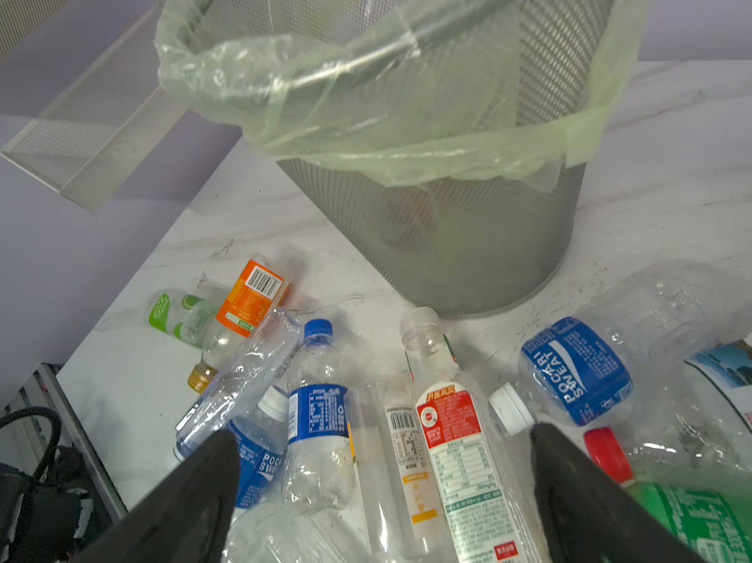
Distance check: which is farther from the gripper's fingertips, the red label at (448, 416) or the blue Pocari bottle at (598, 356)?
blue Pocari bottle
Given a maximum fingertip travel of 10 cm, is the green bottle at (735, 529) out of reach of the gripper?
Yes
